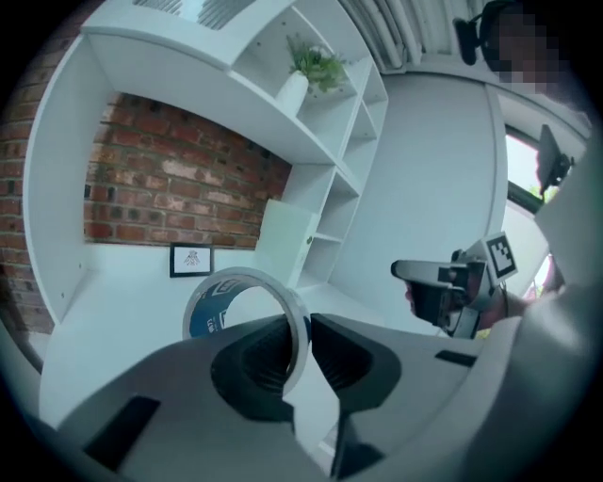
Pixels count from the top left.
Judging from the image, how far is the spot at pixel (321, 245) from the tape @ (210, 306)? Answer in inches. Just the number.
28.7
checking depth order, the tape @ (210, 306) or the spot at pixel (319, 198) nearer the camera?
tape @ (210, 306)
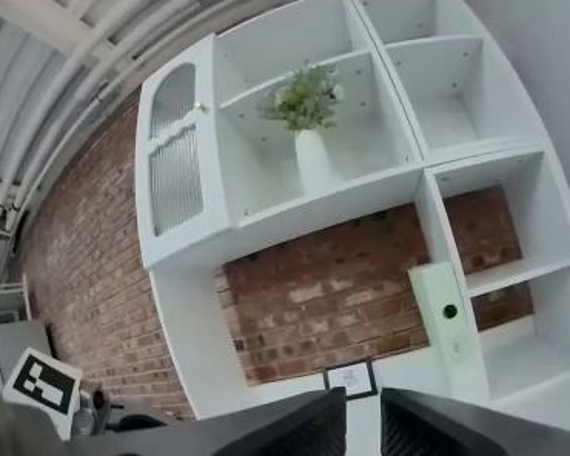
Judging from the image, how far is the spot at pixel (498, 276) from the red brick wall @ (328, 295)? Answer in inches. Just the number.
20.4
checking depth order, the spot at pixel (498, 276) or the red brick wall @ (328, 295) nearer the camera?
spot at pixel (498, 276)
